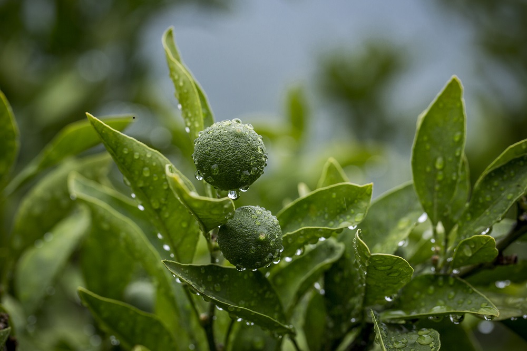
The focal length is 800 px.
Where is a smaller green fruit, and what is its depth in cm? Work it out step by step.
Pixel: (251, 238)
Edges: (223, 254), (278, 223)
Size in pixels = √((278 - 223)² + (254 - 223)²) = 63 px
Physical size ≈ 2.2 cm
Depth = focal length · physical size / size in pixels = 800 · 2.2 / 63 = 27.9 cm
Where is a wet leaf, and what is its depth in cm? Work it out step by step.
Pixel: (152, 189)
Edges: (88, 114), (193, 256)
Size in pixels = √((193 - 88)² + (256 - 114)²) = 177 px
Physical size ≈ 6.5 cm
Depth = focal length · physical size / size in pixels = 800 · 6.5 / 177 = 29.4 cm
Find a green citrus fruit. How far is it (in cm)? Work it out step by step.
Pixel: (229, 155)
Edges: (194, 149), (265, 162)
Size in pixels = √((265 - 194)² + (162 - 149)²) = 72 px
Physical size ≈ 2.5 cm
Depth = focal length · physical size / size in pixels = 800 · 2.5 / 72 = 27.8 cm
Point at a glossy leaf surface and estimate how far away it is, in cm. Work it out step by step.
Pixel: (439, 150)
Edges: (432, 223), (452, 77)
Size in pixels = √((452 - 432)² + (223 - 77)²) = 147 px
Physical size ≈ 6.0 cm
Depth = focal length · physical size / size in pixels = 800 · 6.0 / 147 = 32.7 cm
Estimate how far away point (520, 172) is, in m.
0.317
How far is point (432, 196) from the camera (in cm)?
33.0
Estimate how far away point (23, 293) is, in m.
0.405
